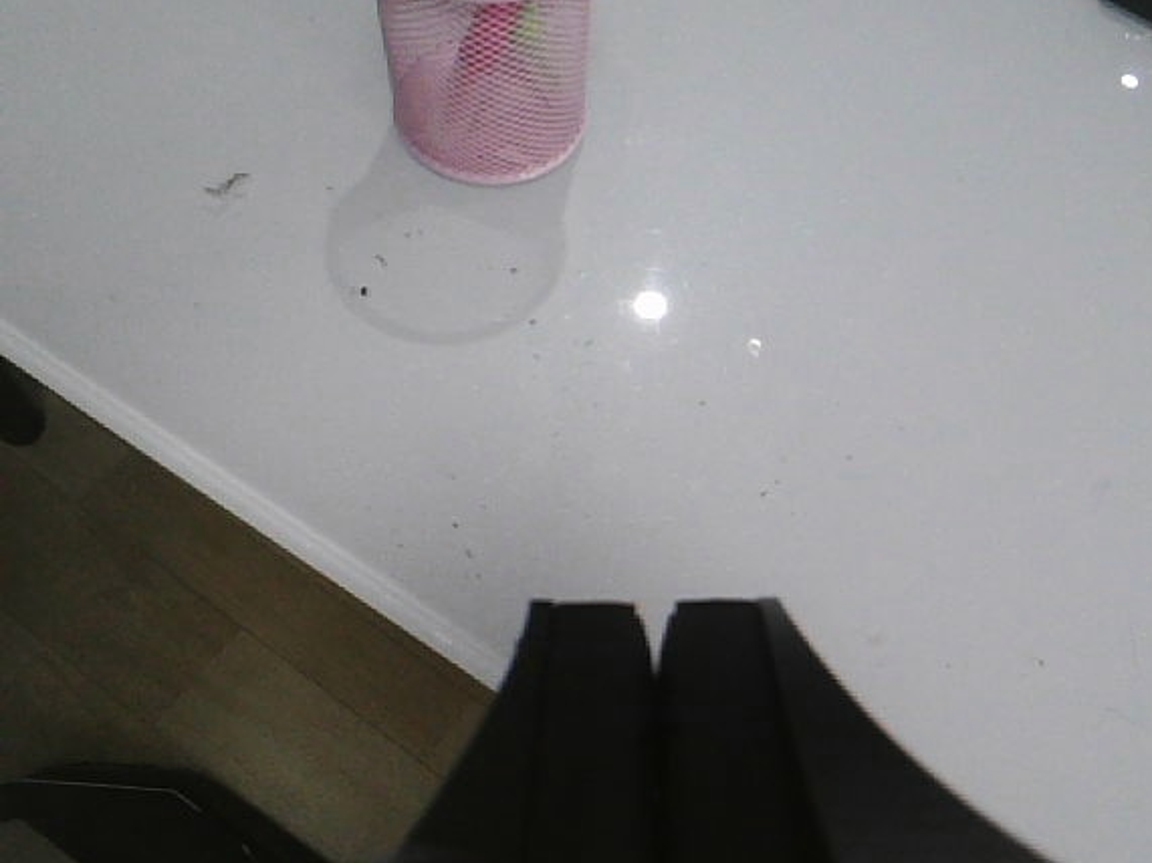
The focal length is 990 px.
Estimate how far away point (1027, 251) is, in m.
0.42
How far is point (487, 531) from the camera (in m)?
0.34
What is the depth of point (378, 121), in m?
0.42
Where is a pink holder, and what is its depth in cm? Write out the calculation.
Pixel: (487, 57)
Opposite edges: (388, 65), (586, 65)
Apparent span = 586 - 388 = 198 px
True span ~ 7.4 cm
Depth = focal length * true span / apparent span = 990 * 7.4 / 198 = 37.0 cm
